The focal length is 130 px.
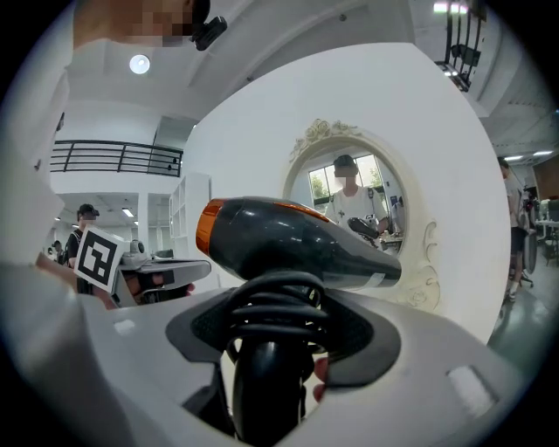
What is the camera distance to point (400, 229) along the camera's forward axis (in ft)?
1.076

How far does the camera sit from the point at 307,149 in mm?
494

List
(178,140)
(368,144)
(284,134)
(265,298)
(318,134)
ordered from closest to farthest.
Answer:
1. (265,298)
2. (368,144)
3. (318,134)
4. (284,134)
5. (178,140)

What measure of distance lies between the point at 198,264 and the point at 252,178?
0.644m

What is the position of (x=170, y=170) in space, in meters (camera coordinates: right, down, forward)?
(-3.082, -1.503, 3.016)

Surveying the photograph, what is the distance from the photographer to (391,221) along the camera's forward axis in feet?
1.144

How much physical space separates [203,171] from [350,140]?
1.658 m

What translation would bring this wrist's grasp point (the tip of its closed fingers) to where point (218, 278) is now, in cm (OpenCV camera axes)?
(-63.4, 54.1, 118.4)

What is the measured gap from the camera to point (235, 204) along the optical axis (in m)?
0.104

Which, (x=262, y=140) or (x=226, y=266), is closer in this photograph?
(x=226, y=266)

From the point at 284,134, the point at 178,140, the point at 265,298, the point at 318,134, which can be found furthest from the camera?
the point at 178,140

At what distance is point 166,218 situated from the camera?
10.610ft

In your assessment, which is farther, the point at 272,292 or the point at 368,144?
the point at 368,144

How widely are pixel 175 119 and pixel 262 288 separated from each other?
219.98 inches

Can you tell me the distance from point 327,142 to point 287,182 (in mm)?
229

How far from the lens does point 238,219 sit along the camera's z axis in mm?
99

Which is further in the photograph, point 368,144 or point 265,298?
point 368,144

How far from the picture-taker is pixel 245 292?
8.9 cm

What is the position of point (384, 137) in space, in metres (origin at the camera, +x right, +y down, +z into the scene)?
(0.352, -0.284, 0.320)

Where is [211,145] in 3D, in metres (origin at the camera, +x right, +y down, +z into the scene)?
(-0.776, -0.909, 1.315)

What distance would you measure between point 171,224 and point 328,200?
6.953 ft

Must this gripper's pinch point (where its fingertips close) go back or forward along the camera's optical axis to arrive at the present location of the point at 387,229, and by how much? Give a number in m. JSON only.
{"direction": "forward", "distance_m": 0.251}

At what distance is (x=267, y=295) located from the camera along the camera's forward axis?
0.087 m

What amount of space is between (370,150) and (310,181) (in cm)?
25.7

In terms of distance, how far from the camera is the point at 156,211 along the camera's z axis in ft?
10.096

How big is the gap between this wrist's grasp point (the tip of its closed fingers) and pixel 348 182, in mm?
471

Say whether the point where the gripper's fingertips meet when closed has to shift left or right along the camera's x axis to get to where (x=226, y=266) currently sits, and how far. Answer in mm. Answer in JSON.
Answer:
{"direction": "left", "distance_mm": 35}
